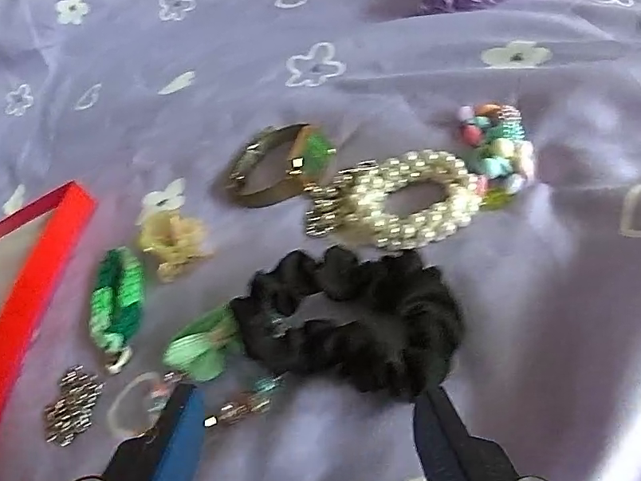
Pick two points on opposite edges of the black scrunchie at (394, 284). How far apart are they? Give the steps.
Physical span ≈ 8.2 cm
Edge pixels: (246, 295), (463, 335)
Span in the image = √((463 - 246)² + (335 - 295)²) = 221 px
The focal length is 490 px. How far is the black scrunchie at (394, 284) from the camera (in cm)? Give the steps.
Depth = focal length × physical span / span in the image = 490 × 8.2 / 221 = 18.2 cm
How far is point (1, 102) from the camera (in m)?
0.533
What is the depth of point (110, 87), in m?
0.469
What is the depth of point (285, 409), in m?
0.182
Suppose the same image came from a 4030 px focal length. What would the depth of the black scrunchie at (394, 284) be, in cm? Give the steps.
Depth = focal length × physical span / span in the image = 4030 × 8.2 / 221 = 149.5 cm
